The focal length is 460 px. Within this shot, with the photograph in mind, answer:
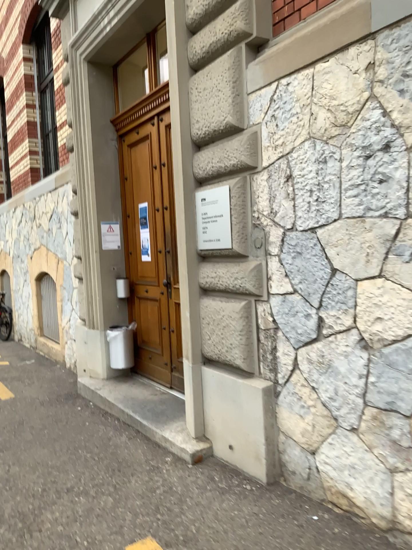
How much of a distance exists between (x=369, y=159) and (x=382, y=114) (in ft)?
0.66

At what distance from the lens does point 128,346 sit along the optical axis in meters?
4.93

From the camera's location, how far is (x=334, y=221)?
2.31 meters

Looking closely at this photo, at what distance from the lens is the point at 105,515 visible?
8.63 ft

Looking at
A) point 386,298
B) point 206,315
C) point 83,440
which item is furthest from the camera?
point 83,440

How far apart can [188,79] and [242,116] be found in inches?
24.5

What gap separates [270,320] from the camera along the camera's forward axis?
9.04 ft

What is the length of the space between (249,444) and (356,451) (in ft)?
2.59

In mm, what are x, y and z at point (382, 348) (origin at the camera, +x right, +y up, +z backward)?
(826, -369, -2133)

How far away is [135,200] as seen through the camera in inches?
194

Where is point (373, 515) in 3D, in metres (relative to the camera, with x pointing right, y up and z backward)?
(0.82, -1.20, -2.22)

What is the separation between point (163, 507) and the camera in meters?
2.66

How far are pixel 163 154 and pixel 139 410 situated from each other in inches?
91.7

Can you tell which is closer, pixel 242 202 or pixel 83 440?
pixel 242 202

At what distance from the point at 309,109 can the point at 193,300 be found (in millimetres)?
1534

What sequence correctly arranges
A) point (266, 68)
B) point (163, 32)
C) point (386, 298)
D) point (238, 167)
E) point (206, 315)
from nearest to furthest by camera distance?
point (386, 298) < point (266, 68) < point (238, 167) < point (206, 315) < point (163, 32)

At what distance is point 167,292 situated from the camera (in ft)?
14.2

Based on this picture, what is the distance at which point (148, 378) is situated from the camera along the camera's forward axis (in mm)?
4855

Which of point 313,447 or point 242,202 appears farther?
point 242,202

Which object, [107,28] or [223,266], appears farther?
[107,28]

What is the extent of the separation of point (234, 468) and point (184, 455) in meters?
0.40

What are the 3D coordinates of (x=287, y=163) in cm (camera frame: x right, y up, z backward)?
(46, 59, -256)

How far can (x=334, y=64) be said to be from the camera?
2.24 m
